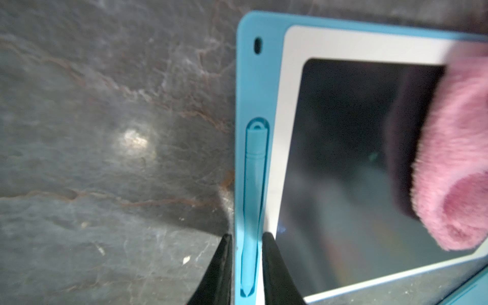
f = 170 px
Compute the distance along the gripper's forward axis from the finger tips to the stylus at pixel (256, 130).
0.7 cm

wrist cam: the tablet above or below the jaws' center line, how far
8.3 cm up

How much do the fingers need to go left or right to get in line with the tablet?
3.0 cm to the right

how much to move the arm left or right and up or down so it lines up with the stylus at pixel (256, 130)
0.5 cm to the right / 6.1 cm up

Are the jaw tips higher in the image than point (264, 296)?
yes

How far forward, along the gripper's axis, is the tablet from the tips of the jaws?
1.0 cm

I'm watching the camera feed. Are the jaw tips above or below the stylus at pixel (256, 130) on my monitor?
below

